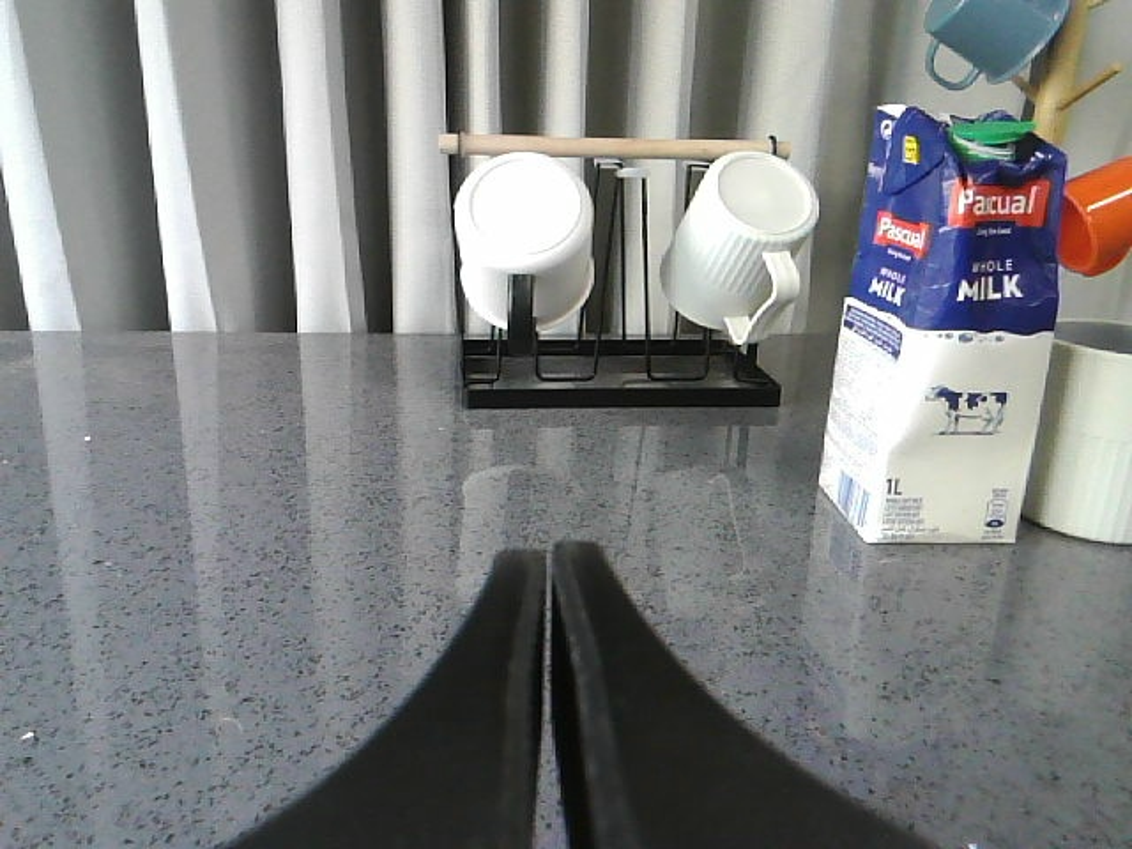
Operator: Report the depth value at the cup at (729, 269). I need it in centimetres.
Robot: 55.1 centimetres.
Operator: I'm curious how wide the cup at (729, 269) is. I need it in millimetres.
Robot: 81 millimetres.
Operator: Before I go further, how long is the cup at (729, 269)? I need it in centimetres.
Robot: 11.9 centimetres.
